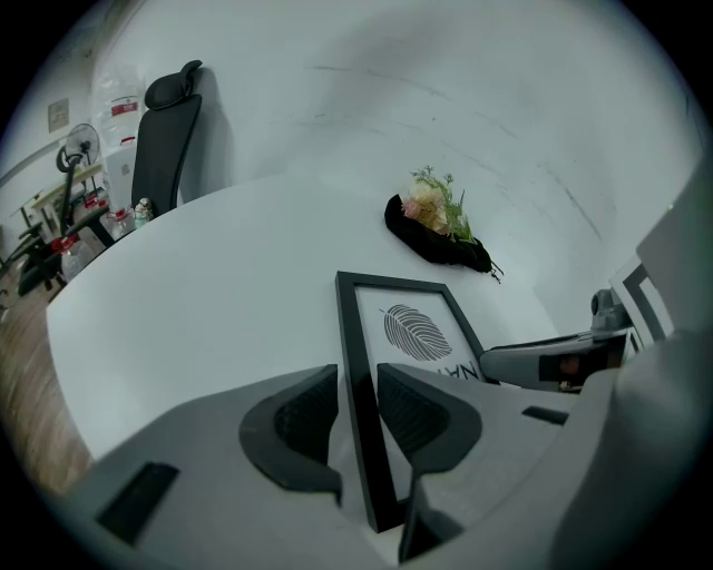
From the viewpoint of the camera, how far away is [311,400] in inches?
2.58

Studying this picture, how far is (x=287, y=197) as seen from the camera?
0.303 m

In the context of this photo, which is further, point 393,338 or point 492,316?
point 492,316

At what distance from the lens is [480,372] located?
0.436 feet

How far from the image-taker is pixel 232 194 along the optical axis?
0.848 feet

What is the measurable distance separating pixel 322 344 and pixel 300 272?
8.6 cm

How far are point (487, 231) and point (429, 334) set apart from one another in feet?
1.439

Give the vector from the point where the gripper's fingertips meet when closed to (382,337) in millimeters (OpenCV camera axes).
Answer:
(11, -10, 19)

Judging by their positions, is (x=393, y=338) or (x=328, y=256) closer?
(x=393, y=338)

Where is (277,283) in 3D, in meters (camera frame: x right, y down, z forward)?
(-0.081, 0.000, 0.160)

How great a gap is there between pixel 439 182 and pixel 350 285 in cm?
34.0

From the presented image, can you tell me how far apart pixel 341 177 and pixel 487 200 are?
15.63 inches

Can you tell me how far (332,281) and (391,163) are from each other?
36.9 cm

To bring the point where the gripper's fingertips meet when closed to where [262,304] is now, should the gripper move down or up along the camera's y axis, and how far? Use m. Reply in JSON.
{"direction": "up", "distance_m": 0.034}

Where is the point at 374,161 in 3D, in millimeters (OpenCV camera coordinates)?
(42, -311, 374)

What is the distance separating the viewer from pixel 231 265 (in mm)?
154

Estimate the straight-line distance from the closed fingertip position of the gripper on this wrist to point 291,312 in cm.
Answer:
8.1

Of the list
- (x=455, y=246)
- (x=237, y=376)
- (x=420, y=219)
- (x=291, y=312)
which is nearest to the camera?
(x=237, y=376)

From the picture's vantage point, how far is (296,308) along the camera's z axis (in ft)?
0.487

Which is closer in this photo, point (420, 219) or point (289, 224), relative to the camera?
point (289, 224)

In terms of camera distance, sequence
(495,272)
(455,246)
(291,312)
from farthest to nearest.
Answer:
(495,272) → (455,246) → (291,312)

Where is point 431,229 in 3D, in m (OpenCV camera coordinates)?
(0.145, -0.106, 0.309)

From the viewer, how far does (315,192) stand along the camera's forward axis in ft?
1.190

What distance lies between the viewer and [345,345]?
0.395ft

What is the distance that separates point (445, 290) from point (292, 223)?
0.232 meters

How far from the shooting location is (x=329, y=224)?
10.65 inches

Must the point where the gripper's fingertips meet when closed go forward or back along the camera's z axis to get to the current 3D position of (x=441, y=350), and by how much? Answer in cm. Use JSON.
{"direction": "forward", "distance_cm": 2.5}
